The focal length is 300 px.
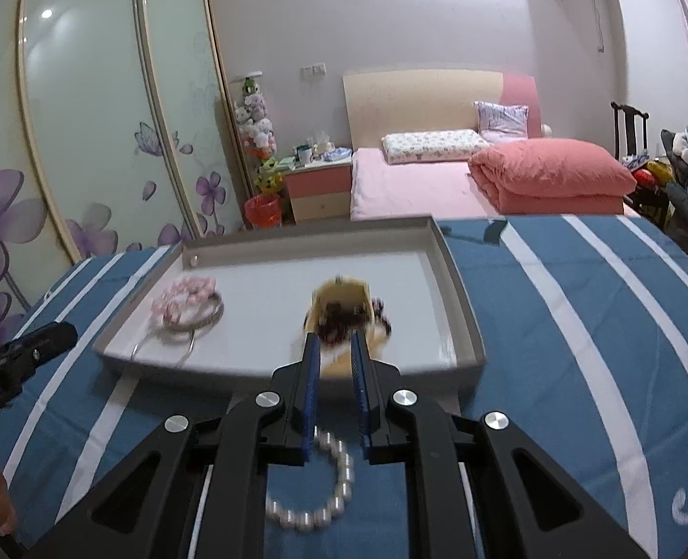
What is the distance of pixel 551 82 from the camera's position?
154.8 cm

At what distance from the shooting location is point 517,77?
1556 mm

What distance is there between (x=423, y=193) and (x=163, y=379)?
49.83 inches

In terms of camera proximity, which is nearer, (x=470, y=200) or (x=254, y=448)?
(x=254, y=448)

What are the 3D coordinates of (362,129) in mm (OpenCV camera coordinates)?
(136, -1055, 1929)

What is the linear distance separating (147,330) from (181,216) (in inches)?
56.56

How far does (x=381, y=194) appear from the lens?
4.316ft

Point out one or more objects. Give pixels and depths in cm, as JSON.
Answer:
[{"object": "blue striped cloth", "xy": [554, 339], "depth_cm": 19.5}, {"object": "white tray", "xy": [462, 320], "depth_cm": 21.2}]

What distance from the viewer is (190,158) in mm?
1491

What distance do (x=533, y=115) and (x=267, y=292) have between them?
7.799 feet

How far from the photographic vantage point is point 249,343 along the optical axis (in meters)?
0.25

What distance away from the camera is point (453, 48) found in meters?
1.55

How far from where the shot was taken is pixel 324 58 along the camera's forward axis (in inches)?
66.60

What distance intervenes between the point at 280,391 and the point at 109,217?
130.7cm

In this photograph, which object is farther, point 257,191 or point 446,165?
point 257,191

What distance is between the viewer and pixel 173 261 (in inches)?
13.74

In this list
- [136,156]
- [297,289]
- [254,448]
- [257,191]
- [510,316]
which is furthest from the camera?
[257,191]

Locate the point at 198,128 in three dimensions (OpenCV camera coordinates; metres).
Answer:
(-0.911, -0.940, 1.539)
